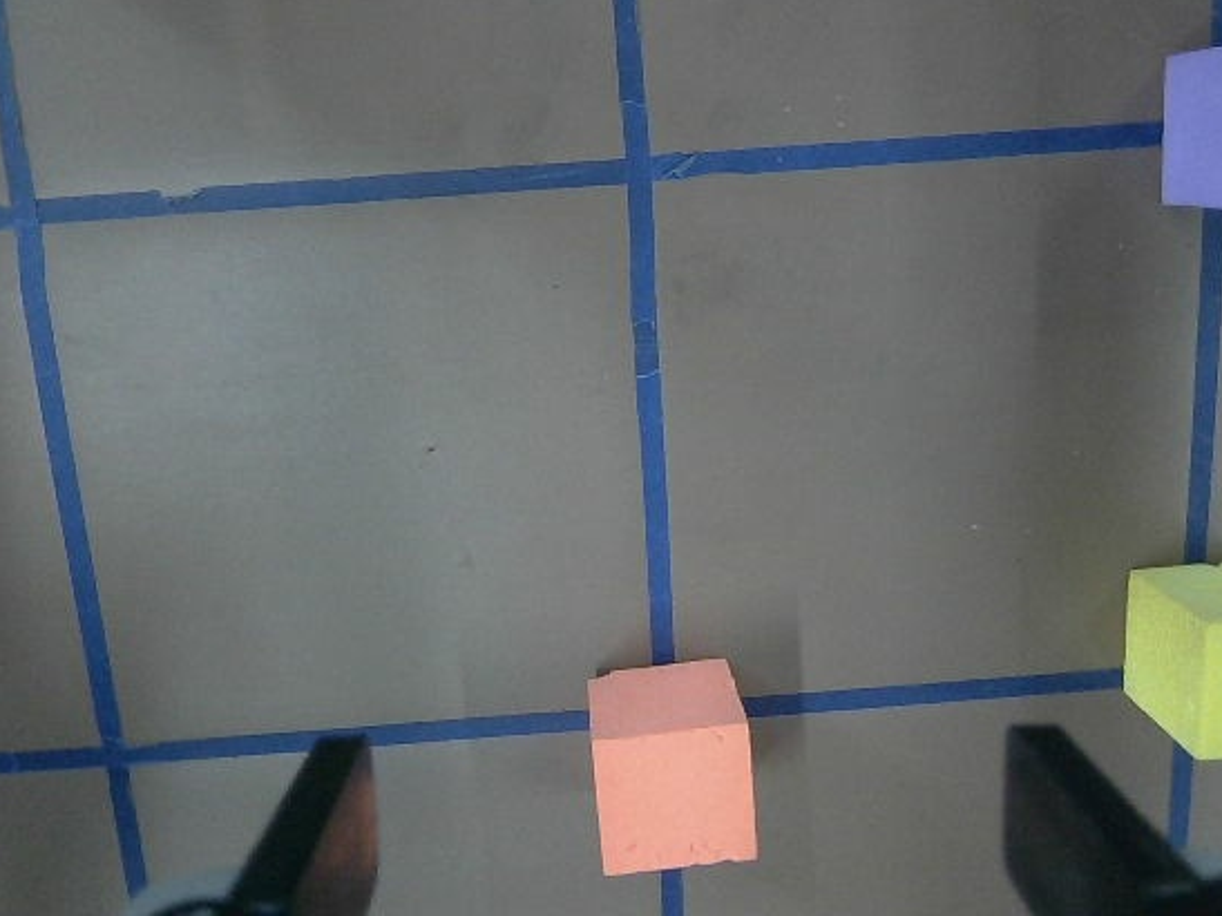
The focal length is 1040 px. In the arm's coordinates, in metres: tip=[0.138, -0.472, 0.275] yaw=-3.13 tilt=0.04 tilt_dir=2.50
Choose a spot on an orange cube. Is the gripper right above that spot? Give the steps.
Orange cube: at (669, 724)
Going straight down, the gripper lands at: (616, 429)
Gap right in the image ≈ 0.017 m
Gap up in the image ≈ -0.109 m
Image right, in the arm's axes = (cos(yaw), sin(yaw)) = (cos(-3.13), sin(-3.13)) = (-1.000, -0.012)
Image up, in the arm's axes = (-sin(yaw), cos(yaw)) = (0.012, -1.000)
Move = gap right * image right + gap up * image up = 0.017 * (-1.000, -0.012) + (-0.109) * (0.012, -1.000) = (-0.018, 0.109) m
New position = tip + move = (0.138, -0.472) + (-0.018, 0.109) = (0.120, -0.363) m
Distance to move = sqrt((-0.018)^2 + 0.109^2) = 0.110 m
Lined up (within 0.02 m)? 0.110 >= 0.02, so no
